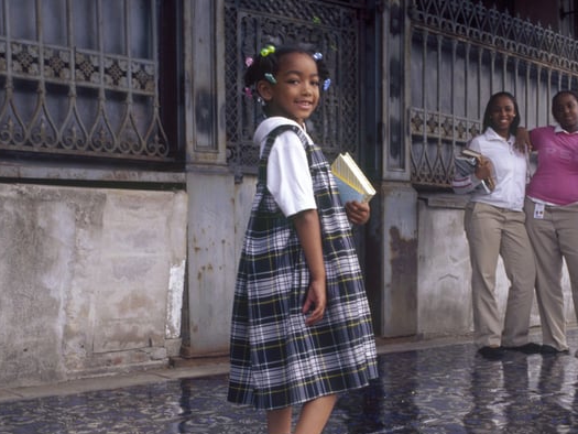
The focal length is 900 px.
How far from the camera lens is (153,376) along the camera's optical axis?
211 inches

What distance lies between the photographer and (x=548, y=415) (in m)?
4.11

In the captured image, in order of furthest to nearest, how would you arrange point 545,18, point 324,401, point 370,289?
point 545,18
point 370,289
point 324,401

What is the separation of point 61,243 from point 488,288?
9.49 ft

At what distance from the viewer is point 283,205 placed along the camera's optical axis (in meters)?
2.72

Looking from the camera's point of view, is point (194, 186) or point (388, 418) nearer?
point (388, 418)

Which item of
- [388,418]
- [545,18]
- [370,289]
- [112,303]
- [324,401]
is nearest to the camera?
[324,401]

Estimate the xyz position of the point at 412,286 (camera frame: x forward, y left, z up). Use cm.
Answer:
(696, -97, -55)

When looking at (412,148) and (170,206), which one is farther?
(412,148)

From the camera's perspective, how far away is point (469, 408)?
14.3ft

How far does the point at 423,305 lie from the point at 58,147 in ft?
10.3

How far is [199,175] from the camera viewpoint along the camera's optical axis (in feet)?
19.1

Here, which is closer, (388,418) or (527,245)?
(388,418)

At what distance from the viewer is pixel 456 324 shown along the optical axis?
7311 millimetres

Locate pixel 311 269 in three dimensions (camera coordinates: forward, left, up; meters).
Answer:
(2.75, -0.07, -0.16)

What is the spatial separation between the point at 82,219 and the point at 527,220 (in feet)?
10.0

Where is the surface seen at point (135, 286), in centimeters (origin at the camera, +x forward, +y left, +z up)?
(550, 92, -42)

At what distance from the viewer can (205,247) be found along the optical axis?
5824 millimetres

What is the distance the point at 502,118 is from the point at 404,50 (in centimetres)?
118

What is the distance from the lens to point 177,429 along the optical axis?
3.97 m

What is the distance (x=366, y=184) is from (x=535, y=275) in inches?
149

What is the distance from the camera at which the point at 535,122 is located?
8.27 meters

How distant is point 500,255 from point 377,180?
3.61ft
